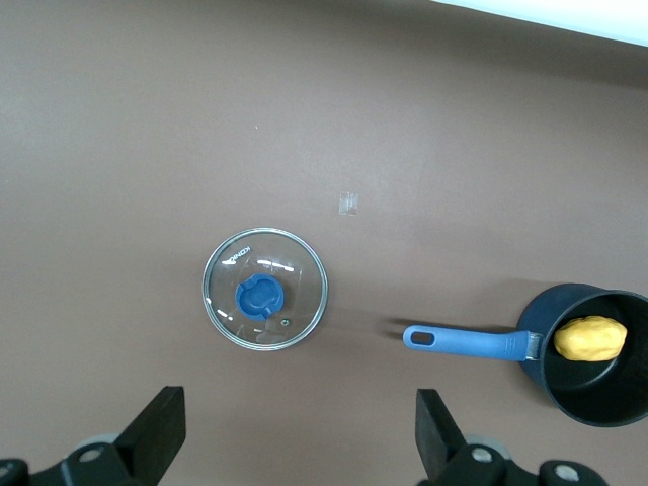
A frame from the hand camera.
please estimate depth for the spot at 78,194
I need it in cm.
About 53.3 cm.
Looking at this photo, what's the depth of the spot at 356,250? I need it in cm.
It's about 53.8 cm away.
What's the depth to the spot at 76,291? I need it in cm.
Its depth is about 54.4 cm.
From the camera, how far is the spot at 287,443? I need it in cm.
Its depth is about 56.2 cm.
